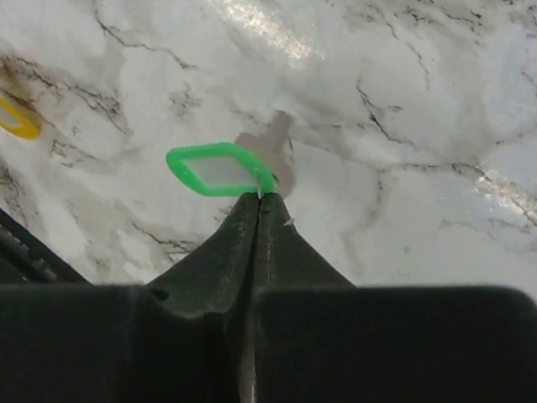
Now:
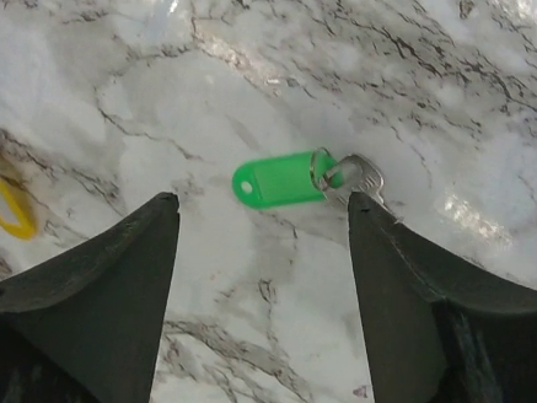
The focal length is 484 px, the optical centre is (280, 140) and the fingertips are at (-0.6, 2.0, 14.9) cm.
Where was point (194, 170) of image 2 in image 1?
[191, 80]
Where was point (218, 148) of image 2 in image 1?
[213, 55]
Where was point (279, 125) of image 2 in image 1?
[272, 28]
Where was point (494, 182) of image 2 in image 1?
[496, 80]
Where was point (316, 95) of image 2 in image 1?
out of view
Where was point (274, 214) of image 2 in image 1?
[269, 124]
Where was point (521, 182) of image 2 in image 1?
[525, 79]
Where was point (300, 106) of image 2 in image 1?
[293, 6]
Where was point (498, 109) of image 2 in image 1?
out of view
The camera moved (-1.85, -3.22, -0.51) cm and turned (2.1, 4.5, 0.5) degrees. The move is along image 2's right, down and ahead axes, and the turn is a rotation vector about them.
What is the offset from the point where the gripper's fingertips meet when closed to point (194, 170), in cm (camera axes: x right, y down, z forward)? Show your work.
In image 1: (191, 80)
Lens distortion: small
With the camera's turn undone = (191, 80) rotated by (-2.1, -4.5, -0.5) degrees = (151, 98)
Parallax in y = 98 - 170 = -72 px
Pixels from centre = 98 - 140 = -42 px
Depth = (focal length × move down - pixels from centre × move ahead) / parallax = (484 × (-3.22) - (-42) × (-0.51)) / (-72) = (-1558.48 - 21.42) / (-72) = -1579.9 / (-72) = 21.9 cm
Right of the camera = (x - centre x) × depth / focal length = (194 - 280) × 21.9 / 484 = -3.9 cm
Down from the camera = (y - centre y) × depth / focal length = (170 - 140) × 21.9 / 484 = 1.4 cm
Offset = (right, down, depth) - fingertips = (-3.9, 1.4, 21.9) - (-0.6, 2.0, 14.9) = (-3.3, -0.6, 7.0) cm
Between the fingers? no
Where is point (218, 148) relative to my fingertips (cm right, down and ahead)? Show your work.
In image 1: (213, 55)
Lens distortion: small
With the camera's turn undone = (213, 55) rotated by (-2.1, -4.5, -0.5) degrees = (174, 73)
Parallax in y = 73 - 148 = -75 px
Pixels from centre = 73 - 140 = -67 px
Depth = (focal length × move down - pixels from centre × move ahead) / parallax = (484 × (-3.22) - (-67) × (-0.51)) / (-75) = (-1558.48 - 34.17) / (-75) = -1592.65 / (-75) = 21.2 cm
Right of the camera = (x - centre x) × depth / focal length = (218 - 280) × 21.2 / 484 = -2.7 cm
Down from the camera = (y - centre y) × depth / focal length = (148 - 140) × 21.2 / 484 = 0.4 cm
Offset = (right, down, depth) - fingertips = (-2.7, 0.4, 21.2) - (-0.6, 2.0, 14.9) = (-2.1, -1.6, 6.3) cm
Between the fingers? no
